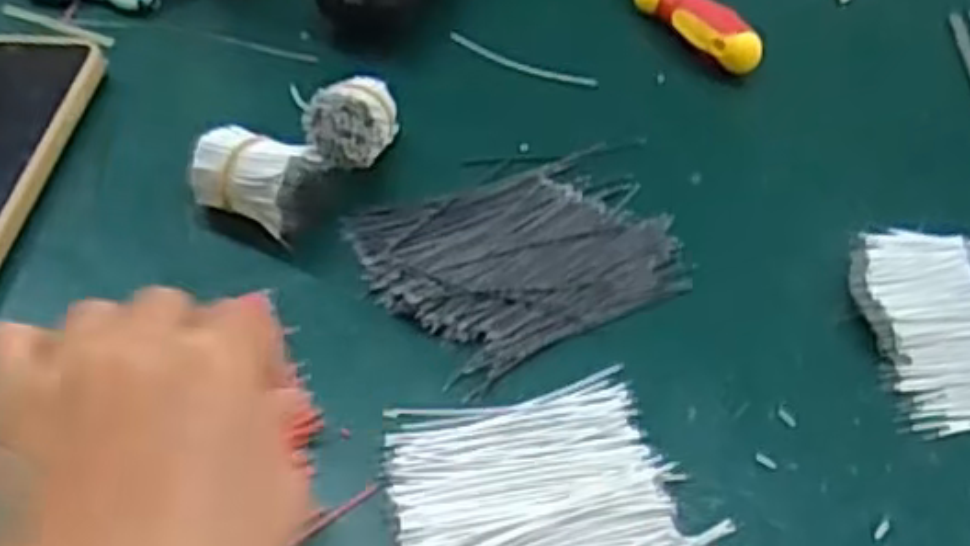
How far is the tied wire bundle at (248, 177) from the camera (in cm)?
45.5
